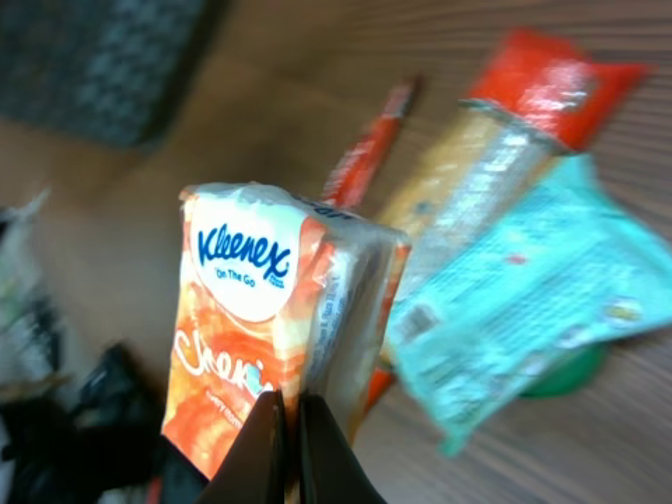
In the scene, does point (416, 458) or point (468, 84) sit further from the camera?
point (468, 84)

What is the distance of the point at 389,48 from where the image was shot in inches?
15.90

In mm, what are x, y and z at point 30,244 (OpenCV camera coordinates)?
(-553, -14, 772)

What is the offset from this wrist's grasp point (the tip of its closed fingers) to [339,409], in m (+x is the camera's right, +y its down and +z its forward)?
(0.009, 0.001, 0.007)

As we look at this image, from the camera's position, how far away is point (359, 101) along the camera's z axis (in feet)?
1.349

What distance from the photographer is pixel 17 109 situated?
1.427ft

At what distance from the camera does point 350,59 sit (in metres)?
0.426

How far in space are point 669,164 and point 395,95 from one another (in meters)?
0.200

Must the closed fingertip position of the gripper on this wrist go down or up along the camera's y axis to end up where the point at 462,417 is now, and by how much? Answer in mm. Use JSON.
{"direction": "down", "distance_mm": 40}

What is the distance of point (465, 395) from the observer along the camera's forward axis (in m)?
0.209

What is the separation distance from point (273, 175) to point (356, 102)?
0.353ft

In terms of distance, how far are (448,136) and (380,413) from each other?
207mm

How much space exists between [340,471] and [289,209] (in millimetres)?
48

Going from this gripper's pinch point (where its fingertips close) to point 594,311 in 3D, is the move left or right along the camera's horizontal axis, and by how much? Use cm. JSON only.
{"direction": "right", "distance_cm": 10.8}

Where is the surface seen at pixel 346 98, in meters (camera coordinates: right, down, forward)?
(0.009, -0.141, 0.420)

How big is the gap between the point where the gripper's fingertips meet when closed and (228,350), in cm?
2.0

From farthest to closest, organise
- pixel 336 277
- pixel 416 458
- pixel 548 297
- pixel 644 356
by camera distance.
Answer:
1. pixel 416 458
2. pixel 644 356
3. pixel 548 297
4. pixel 336 277

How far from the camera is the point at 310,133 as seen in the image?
0.437m

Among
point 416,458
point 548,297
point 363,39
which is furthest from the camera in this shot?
point 363,39

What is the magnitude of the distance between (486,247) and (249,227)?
152 mm

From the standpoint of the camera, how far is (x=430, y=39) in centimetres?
38.3

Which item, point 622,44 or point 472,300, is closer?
point 472,300

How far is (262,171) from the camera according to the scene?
1.525 ft

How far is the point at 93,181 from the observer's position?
67.5cm

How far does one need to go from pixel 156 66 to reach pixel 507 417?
501 millimetres

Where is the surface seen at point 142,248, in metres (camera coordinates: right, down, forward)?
(-0.249, -0.004, 0.562)

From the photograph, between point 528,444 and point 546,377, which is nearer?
point 546,377
